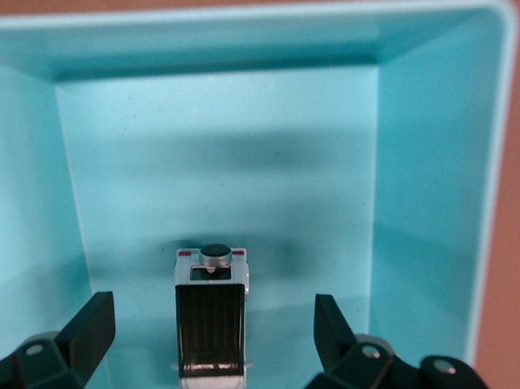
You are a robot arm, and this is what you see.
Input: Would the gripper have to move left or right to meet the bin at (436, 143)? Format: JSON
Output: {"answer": "right"}
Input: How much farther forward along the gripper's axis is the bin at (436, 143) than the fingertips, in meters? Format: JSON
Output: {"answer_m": 0.03}
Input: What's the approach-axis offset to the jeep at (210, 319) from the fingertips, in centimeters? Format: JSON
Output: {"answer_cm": 4}
